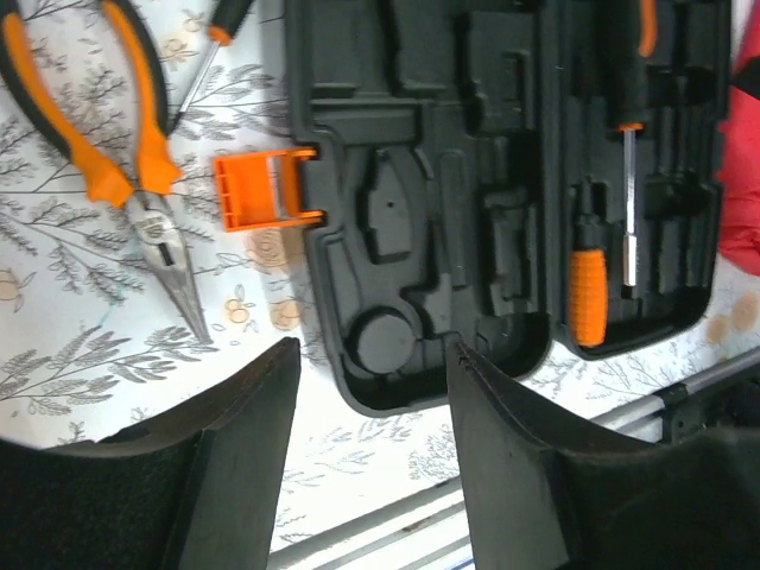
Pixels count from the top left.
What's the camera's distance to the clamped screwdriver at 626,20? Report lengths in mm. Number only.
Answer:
271
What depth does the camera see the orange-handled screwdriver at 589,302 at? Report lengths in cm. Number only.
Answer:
29.0
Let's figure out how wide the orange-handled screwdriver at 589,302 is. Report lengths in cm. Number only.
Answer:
2.1
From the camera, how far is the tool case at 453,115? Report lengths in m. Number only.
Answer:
0.259
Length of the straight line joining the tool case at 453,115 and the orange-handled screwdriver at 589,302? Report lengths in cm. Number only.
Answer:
14.3
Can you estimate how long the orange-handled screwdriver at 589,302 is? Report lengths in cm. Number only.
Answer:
10.5
